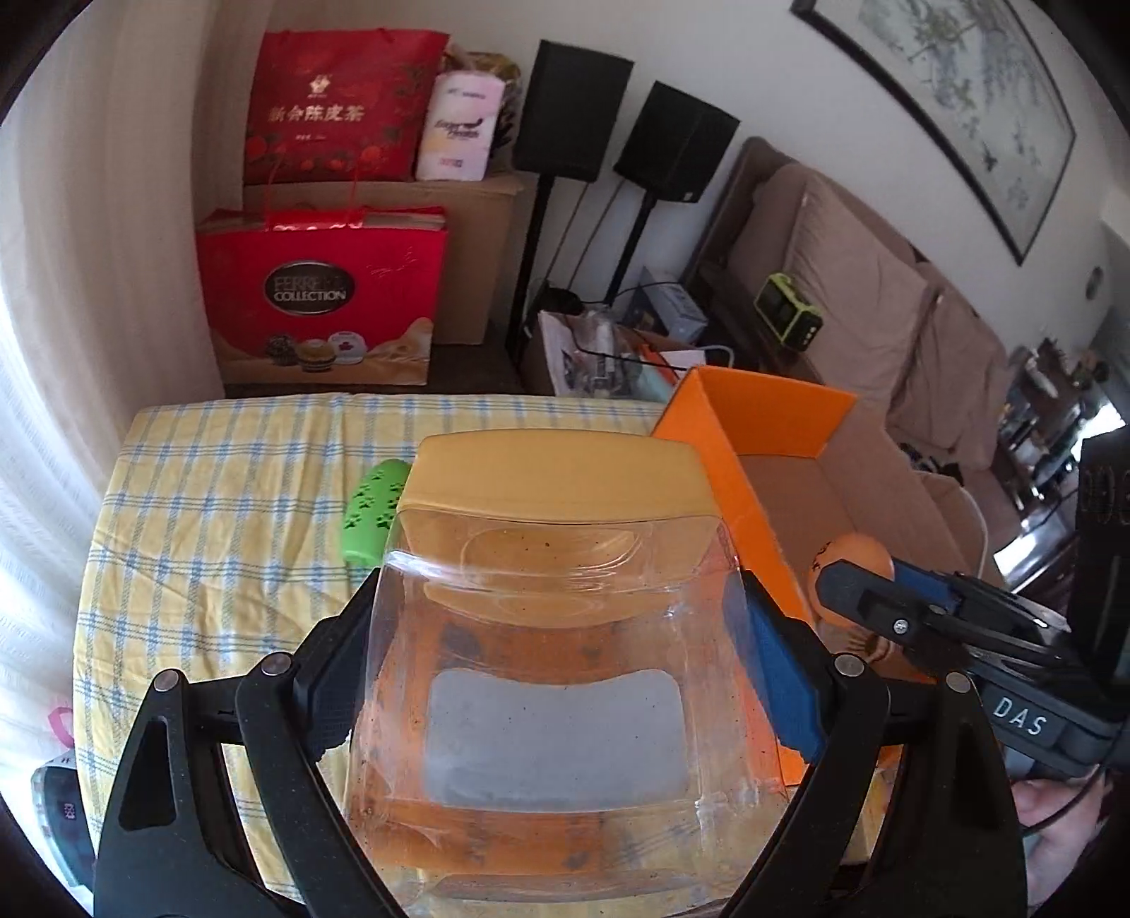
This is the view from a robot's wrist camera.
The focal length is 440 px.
Taking its longest dimension, the yellow-orange lid measures about 8 centimeters.
The camera is separated from the yellow-orange lid by 11 centimeters.
